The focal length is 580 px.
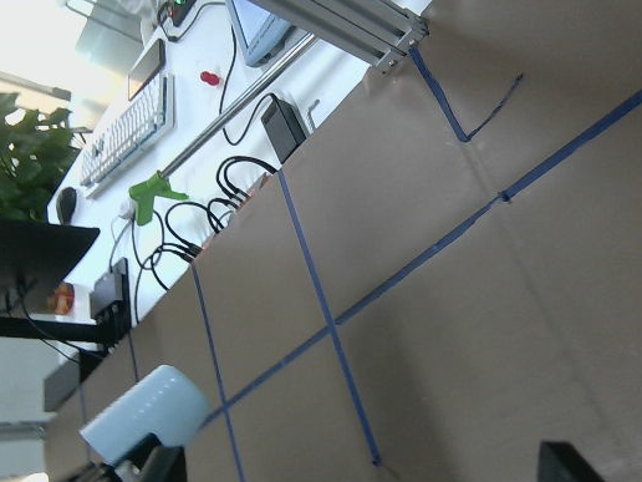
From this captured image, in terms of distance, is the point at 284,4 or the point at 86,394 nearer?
the point at 284,4

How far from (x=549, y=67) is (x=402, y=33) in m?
0.164

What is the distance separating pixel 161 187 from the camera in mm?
1035

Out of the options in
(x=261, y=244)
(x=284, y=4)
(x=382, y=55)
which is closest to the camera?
(x=284, y=4)

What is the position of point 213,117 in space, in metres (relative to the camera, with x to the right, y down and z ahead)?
(-0.200, -0.229, 1.079)

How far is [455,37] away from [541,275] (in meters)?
0.262

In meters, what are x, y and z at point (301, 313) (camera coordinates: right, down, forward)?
(-0.024, 0.089, 0.714)

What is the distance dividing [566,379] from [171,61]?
105.5 centimetres

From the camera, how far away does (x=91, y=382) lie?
1.152m

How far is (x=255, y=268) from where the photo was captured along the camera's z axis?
79.6 cm

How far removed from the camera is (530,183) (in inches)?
20.25

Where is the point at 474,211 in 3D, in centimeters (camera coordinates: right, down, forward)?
(14.6, -2.8, 55.2)

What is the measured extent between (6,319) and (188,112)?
21.17 inches

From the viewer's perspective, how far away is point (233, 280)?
830 mm

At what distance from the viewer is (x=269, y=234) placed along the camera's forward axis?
78.2cm

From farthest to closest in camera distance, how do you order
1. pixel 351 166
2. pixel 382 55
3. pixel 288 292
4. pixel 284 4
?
1. pixel 288 292
2. pixel 351 166
3. pixel 382 55
4. pixel 284 4

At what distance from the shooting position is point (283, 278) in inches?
29.51

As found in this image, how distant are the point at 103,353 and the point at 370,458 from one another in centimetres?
79.4

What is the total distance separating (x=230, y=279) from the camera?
83.6cm

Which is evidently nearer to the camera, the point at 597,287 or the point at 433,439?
the point at 597,287

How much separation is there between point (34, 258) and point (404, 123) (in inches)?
30.11

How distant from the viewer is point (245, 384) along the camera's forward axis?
77.9 centimetres
